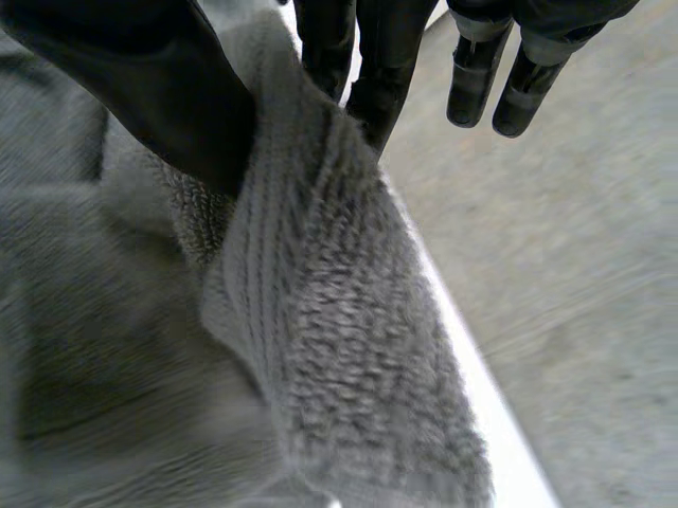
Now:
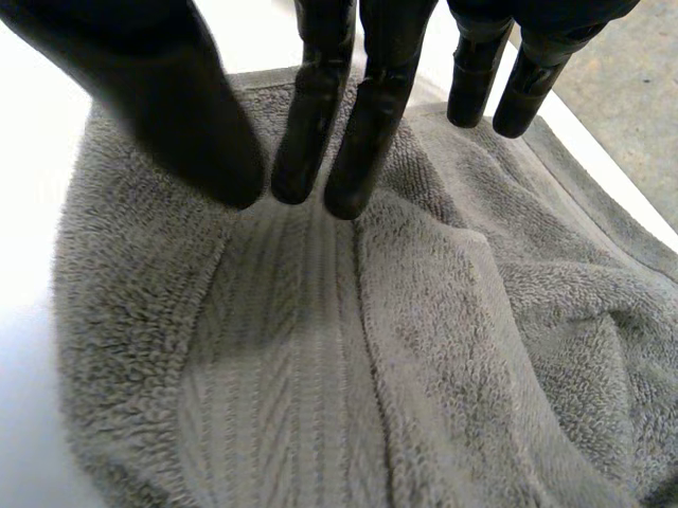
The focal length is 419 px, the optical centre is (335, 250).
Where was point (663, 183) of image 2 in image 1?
[476, 306]
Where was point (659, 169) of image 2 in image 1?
[474, 293]
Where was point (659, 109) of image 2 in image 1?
[479, 237]
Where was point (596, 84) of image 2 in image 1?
[434, 200]
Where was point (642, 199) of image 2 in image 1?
[456, 320]
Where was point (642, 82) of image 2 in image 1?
[468, 208]
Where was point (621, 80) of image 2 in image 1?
[453, 203]
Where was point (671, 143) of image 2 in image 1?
[485, 270]
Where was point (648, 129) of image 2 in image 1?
[469, 253]
